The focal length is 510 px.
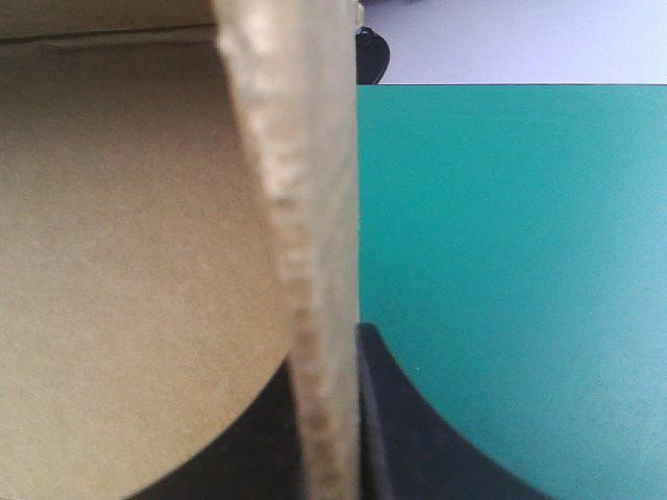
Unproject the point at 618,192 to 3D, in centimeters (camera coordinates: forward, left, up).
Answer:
(48.6, -26.8, 3.1)

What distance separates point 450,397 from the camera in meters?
0.471

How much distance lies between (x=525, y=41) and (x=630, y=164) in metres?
0.238

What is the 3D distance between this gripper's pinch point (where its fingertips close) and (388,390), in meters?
0.035

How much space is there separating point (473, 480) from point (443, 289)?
1.569 feet

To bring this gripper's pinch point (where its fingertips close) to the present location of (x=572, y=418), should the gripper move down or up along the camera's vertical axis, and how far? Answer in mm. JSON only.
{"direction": "down", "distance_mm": 121}

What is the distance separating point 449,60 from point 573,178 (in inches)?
10.84

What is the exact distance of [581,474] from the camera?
1.283 feet

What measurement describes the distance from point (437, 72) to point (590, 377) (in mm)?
448

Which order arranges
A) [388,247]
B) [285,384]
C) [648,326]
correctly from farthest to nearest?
[388,247] > [648,326] > [285,384]

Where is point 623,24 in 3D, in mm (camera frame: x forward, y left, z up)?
(583, -327, 226)

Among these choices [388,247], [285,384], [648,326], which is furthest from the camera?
[388,247]

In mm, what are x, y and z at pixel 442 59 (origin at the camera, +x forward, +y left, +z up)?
(718, -153, 231)

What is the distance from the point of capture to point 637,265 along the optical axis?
1.459 feet

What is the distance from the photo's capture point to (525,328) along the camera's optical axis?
0.467m

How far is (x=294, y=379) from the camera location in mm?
90

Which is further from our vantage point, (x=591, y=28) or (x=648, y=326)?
(x=591, y=28)

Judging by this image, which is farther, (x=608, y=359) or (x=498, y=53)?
(x=498, y=53)

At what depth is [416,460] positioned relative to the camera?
0.068 meters

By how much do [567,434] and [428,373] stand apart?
0.127 metres

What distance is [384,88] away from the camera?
0.747 metres

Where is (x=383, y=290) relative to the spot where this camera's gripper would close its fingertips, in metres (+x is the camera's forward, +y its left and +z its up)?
(0.445, -0.054, -0.039)

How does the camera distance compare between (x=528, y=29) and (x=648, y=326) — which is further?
(x=528, y=29)

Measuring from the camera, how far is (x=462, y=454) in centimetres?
7.0

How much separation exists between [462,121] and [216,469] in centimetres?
61.5

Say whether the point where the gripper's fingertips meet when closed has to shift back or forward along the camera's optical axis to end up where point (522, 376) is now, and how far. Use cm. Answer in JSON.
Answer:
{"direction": "forward", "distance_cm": 32.6}

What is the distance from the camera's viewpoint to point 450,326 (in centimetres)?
50.5
